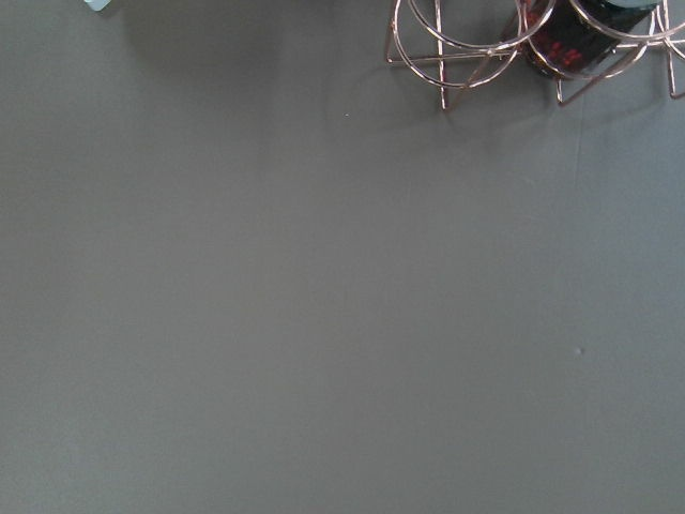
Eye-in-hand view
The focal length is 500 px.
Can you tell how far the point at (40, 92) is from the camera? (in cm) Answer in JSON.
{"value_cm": 38.2}

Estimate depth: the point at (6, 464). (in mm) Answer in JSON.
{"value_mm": 381}

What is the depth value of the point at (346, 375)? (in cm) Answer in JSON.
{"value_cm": 38.3}

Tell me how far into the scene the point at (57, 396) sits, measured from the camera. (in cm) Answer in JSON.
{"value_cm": 38.2}

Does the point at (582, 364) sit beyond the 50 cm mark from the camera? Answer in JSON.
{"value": false}

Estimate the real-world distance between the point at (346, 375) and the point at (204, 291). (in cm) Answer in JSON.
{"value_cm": 12.6}

